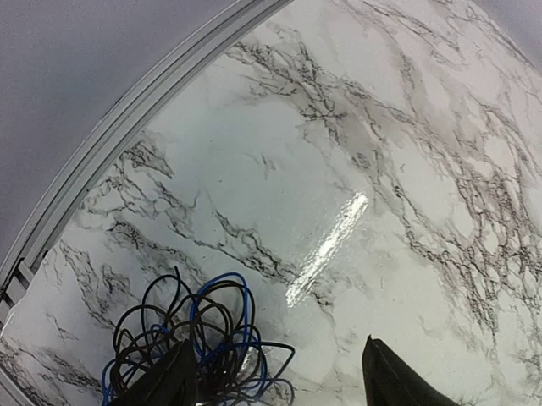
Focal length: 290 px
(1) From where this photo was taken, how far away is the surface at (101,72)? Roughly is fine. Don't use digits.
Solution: Eighteen centimetres
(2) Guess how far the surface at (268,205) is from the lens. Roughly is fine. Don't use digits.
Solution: Nineteen centimetres
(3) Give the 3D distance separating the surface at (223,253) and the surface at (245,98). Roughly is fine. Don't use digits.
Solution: Eleven centimetres
